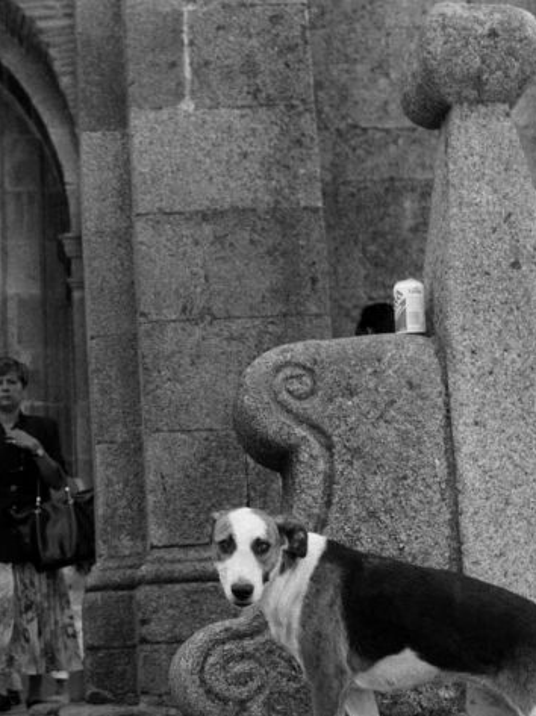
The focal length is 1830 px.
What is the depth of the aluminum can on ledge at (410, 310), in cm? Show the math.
Edge pixels: (408, 278), (411, 334)
Real size ≈ 17.3 cm
Size in pixels = sqrt((411 - 408)^2 + (334 - 278)^2) = 56 px
Depth = focal length * real size / size in pixels = 1830 * 17.3 / 56 = 565.3 cm
